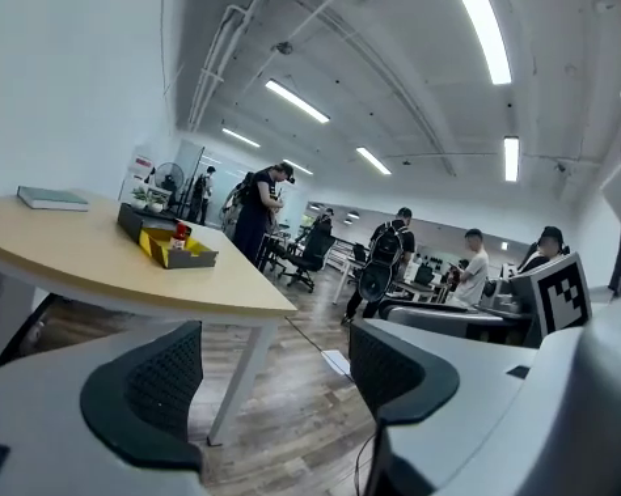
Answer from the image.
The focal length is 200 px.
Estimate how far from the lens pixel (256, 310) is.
Around 48.8 cm
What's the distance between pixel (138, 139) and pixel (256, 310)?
Around 270.3 cm
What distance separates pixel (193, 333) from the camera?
Around 7.4 cm
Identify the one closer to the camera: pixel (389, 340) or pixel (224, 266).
Pixel (389, 340)
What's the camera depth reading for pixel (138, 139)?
Around 163.7 cm
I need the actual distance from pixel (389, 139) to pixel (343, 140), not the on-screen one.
Around 127.5 cm
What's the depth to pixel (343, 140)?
Around 498.3 cm
